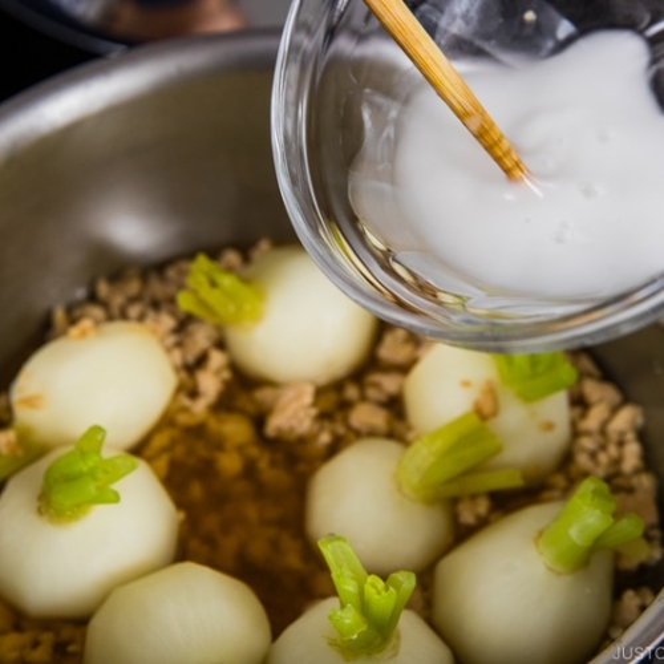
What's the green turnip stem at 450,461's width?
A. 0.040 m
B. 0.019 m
B
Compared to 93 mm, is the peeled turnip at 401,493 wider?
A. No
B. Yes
A
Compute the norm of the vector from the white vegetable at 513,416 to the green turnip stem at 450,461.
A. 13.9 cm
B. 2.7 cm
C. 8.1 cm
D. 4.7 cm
B
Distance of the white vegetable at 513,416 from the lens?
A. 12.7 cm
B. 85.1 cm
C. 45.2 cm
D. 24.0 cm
C
